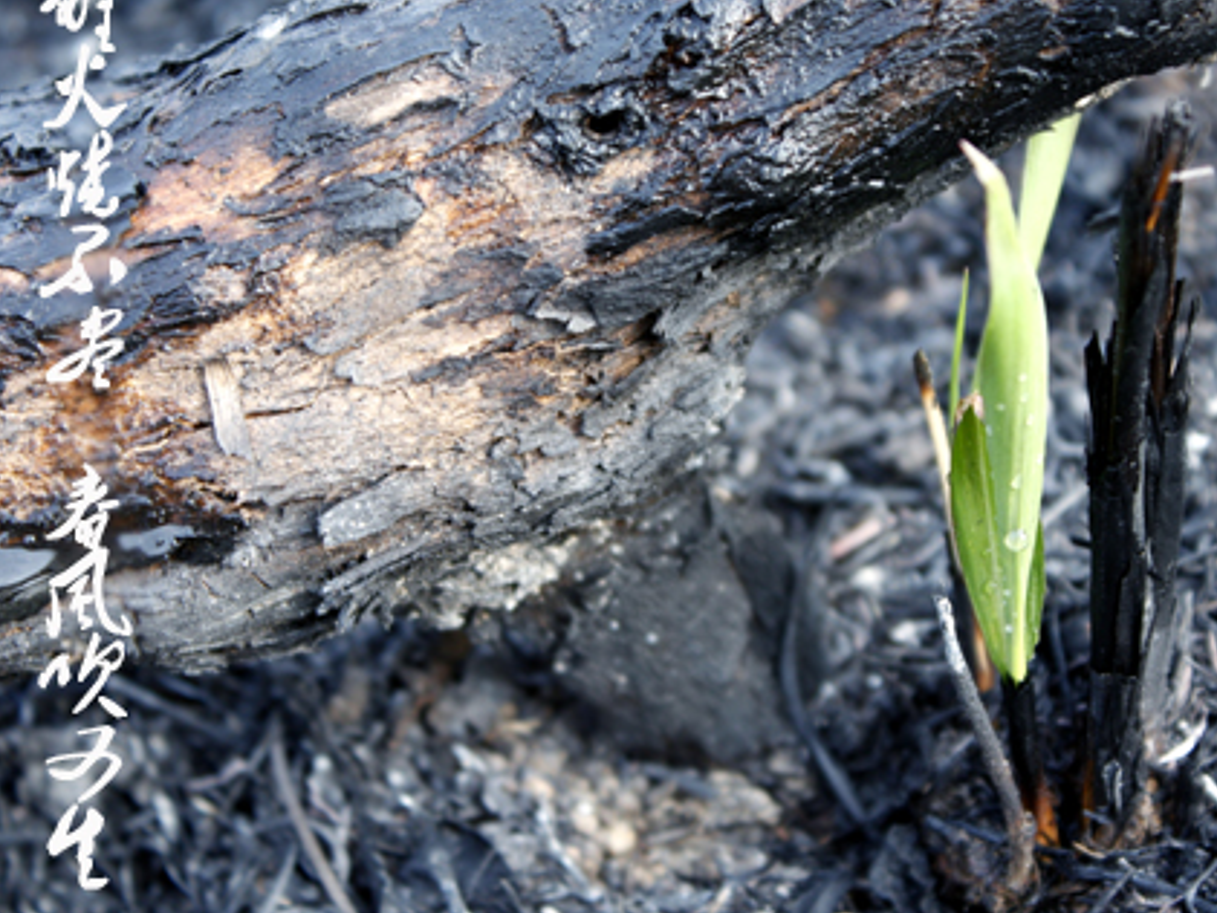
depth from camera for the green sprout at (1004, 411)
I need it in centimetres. About 24 cm
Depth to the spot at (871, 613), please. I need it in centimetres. About 35 cm
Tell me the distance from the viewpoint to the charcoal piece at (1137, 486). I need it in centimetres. About 25 cm
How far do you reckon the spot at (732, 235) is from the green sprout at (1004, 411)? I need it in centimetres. About 5 cm
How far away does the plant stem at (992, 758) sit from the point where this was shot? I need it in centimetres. About 26 cm
